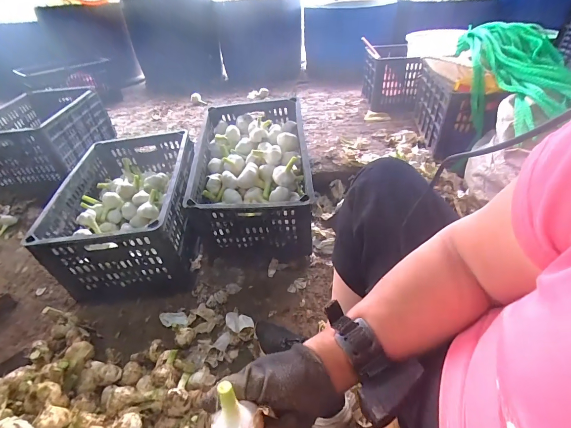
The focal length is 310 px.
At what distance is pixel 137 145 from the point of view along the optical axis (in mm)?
944

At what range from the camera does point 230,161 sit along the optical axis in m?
0.818

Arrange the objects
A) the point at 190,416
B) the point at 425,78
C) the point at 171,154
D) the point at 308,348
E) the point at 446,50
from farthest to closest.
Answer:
the point at 446,50
the point at 425,78
the point at 171,154
the point at 190,416
the point at 308,348

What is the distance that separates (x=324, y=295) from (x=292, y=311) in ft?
0.309

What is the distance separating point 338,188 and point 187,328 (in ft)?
2.103

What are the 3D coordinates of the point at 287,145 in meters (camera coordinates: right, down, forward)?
(0.005, -0.182, 0.819)

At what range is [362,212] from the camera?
46.7cm

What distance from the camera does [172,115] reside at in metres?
1.542

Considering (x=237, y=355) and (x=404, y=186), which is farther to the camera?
(x=237, y=355)

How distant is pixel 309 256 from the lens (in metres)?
0.853

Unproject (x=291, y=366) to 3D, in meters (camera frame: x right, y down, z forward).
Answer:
(0.006, 0.152, 0.308)

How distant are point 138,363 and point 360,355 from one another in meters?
0.511

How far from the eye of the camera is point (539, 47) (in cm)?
83.6

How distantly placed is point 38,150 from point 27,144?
0.030 metres

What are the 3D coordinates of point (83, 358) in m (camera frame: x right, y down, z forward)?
(-0.414, 0.296, 0.636)

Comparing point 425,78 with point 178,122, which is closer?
point 425,78

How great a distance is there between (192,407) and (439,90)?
45.51 inches

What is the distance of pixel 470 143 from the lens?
3.179 ft

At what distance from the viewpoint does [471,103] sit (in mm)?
907

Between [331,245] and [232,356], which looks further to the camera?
[331,245]

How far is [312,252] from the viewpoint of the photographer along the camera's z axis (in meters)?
0.863

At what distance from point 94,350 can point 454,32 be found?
1.968 meters

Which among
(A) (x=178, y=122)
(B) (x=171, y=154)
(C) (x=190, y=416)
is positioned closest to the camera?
(C) (x=190, y=416)
